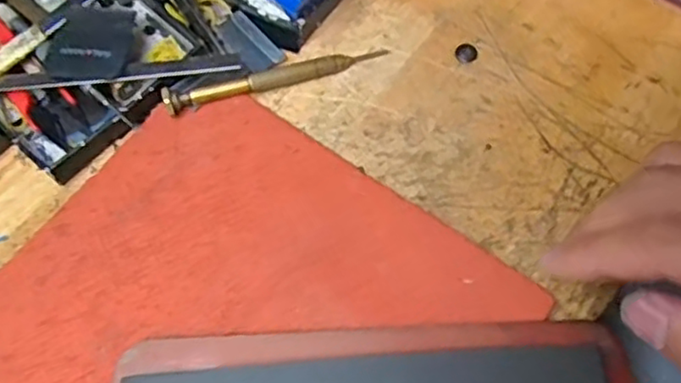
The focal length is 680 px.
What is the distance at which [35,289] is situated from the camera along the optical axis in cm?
29.5

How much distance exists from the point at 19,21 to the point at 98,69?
61 mm

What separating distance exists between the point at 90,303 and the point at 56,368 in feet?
0.095

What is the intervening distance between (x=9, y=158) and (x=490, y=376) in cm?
24.4

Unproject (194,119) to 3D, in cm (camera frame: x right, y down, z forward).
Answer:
(-7.0, -3.5, 32.4)

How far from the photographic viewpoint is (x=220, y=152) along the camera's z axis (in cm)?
31.8

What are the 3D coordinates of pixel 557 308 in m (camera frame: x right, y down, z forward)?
(0.090, 0.048, 0.282)

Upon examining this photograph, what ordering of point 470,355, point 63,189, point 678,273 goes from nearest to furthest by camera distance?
point 678,273
point 470,355
point 63,189

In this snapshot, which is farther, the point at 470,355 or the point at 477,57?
the point at 477,57

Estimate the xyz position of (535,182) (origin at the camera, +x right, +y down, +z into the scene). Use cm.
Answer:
(8.8, -0.4, 30.5)

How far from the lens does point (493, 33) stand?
0.339m

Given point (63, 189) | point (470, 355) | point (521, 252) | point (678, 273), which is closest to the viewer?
point (678, 273)

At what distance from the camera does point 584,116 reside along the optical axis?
31.7 cm

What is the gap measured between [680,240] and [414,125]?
0.143 m

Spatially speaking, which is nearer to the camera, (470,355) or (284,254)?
(470,355)

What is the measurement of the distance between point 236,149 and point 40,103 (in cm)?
10.0

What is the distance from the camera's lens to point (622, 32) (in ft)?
1.096

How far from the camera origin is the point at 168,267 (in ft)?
0.976

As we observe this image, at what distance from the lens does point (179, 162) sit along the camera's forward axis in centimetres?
31.7

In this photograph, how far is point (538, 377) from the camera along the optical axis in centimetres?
25.4

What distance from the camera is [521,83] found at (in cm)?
32.7

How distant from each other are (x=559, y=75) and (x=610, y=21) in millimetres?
41
